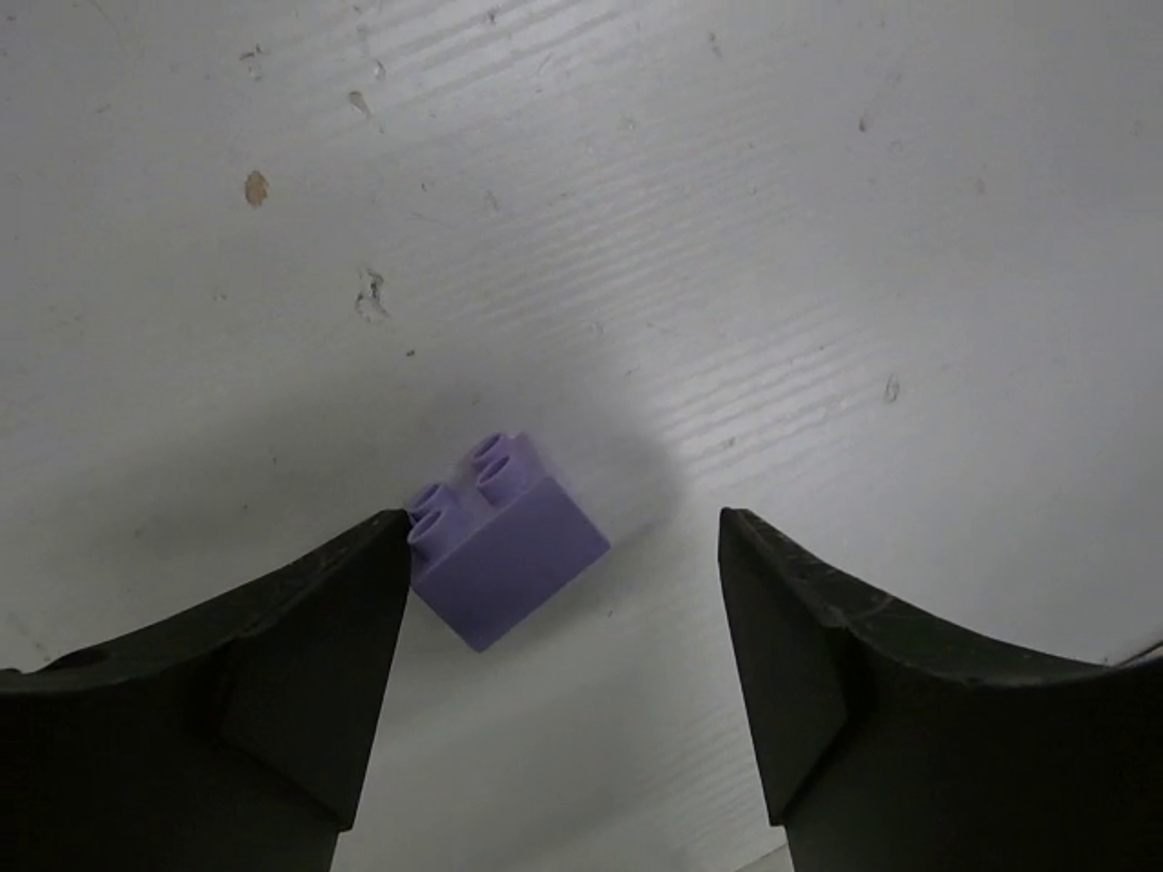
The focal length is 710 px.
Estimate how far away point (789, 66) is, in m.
0.144
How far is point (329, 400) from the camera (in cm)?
14.1
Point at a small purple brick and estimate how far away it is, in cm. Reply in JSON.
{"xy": [506, 538], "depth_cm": 13.4}
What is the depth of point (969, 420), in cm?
17.6
